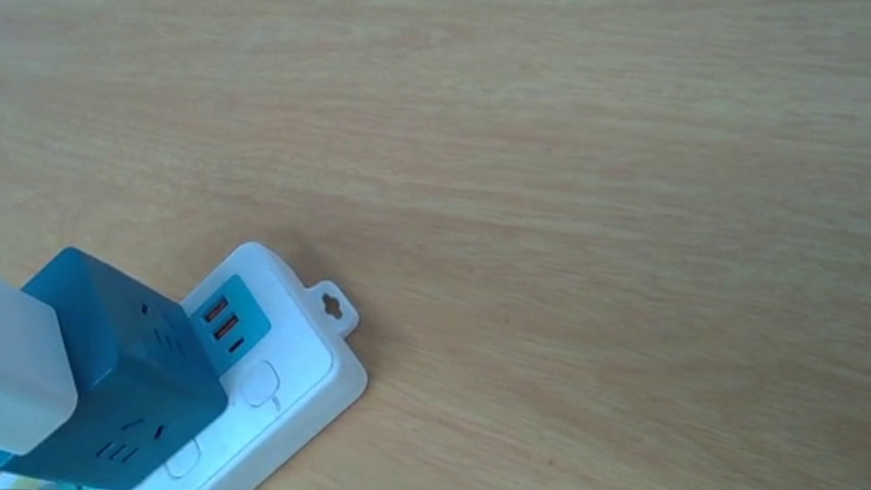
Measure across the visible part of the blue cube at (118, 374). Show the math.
Physical span ~ 7.7 cm
Endpoints: (93, 486), (139, 282)
Apparent span = sqrt((139 - 93)**2 + (486 - 282)**2) = 209 px
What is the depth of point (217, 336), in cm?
26.3
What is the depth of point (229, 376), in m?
0.254
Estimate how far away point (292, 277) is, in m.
0.271
